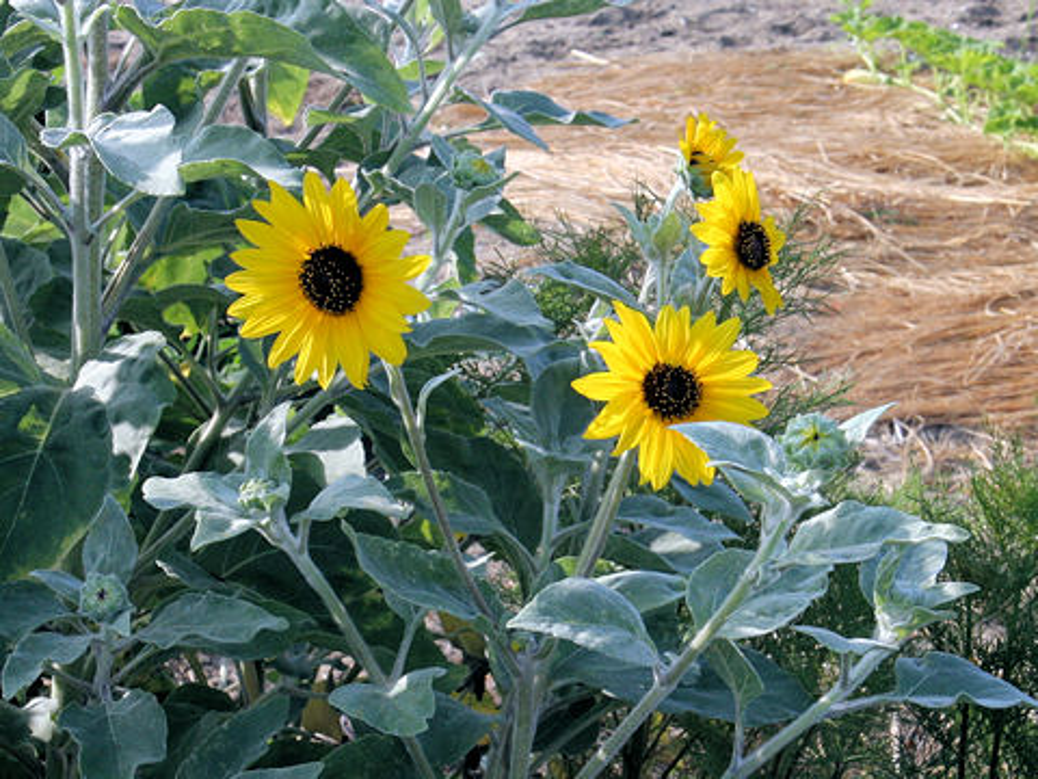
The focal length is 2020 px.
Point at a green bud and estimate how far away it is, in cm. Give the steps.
Location: (816, 442)
Opposite edges: (786, 429), (848, 457)
Span in pixels = √((848 − 786)² + (457 − 429)²) = 68 px
True span ≈ 2.6 cm
Distance = focal length × true span / span in pixels = 2020 × 2.6 / 68 = 77.2 cm
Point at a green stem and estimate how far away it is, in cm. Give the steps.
Location: (433, 483)
Opposite edges: (386, 362), (491, 622)
Span in pixels = √((491 − 386)² + (622 − 362)²) = 280 px
True span ≈ 11.8 cm
Distance = focal length × true span / span in pixels = 2020 × 11.8 / 280 = 85.1 cm
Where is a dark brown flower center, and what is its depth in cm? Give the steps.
Location: (331, 280)
Opposite edges: (314, 249), (349, 310)
Span in pixels = √((349 − 314)² + (310 − 249)²) = 70 px
True span ≈ 2.8 cm
Distance = focal length × true span / span in pixels = 2020 × 2.8 / 70 = 80.8 cm
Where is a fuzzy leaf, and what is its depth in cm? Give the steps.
Location: (589, 619)
Opposite edges: (533, 600), (654, 645)
Span in pixels = √((654 − 533)² + (645 − 600)²) = 129 px
True span ≈ 5.2 cm
Distance = focal length × true span / span in pixels = 2020 × 5.2 / 129 = 81.4 cm
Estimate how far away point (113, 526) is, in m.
0.902
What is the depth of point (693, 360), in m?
0.822
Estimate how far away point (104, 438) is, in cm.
91.6
